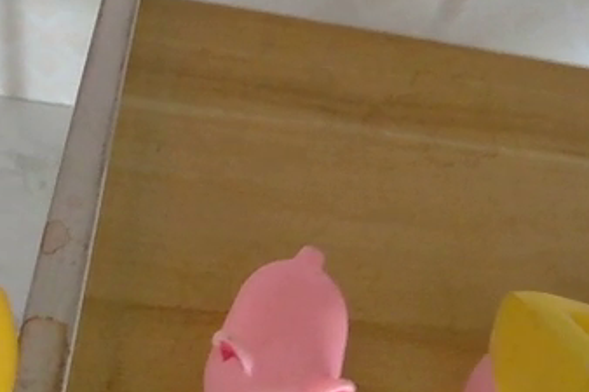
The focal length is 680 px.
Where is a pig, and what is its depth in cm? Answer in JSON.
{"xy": [277, 361], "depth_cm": 15.0}
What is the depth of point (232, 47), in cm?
25.1
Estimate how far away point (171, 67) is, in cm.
23.9
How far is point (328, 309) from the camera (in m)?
0.163
